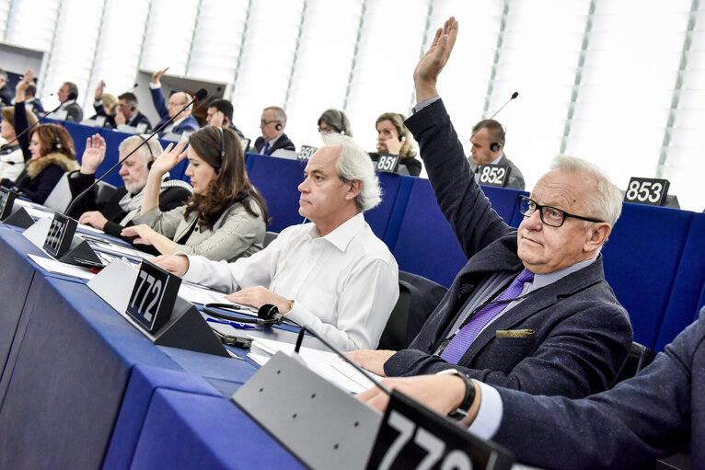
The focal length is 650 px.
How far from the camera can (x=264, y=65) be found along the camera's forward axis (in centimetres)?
870

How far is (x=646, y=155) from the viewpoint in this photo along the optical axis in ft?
18.2

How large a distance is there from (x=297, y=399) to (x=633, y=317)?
5.56 feet

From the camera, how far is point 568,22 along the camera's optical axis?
20.2 feet

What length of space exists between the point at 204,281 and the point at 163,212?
3.90ft

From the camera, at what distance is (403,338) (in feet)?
6.26

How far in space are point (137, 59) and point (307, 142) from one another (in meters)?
3.59

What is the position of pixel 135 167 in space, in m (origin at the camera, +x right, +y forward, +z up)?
(-1.20, 3.61, 0.37)

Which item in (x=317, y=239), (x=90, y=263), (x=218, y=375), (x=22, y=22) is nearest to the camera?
(x=218, y=375)

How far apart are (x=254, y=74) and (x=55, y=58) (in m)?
4.01

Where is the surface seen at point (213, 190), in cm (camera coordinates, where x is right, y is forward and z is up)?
(-60, 281, 19)

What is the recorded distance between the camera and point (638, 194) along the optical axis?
250 centimetres

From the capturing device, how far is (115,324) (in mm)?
1104

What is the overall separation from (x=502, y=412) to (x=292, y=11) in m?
8.40

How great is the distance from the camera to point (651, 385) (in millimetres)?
941

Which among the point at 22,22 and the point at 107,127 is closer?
the point at 107,127

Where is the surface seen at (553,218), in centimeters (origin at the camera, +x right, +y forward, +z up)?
(44, 143, 4)

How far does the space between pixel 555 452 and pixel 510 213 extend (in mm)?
1755

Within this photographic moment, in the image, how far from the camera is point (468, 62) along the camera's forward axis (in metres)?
6.84

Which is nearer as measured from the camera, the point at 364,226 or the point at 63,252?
the point at 63,252

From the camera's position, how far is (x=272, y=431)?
705mm

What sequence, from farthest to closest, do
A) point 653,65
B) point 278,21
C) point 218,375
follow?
point 278,21
point 653,65
point 218,375

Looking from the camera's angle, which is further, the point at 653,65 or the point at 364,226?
the point at 653,65
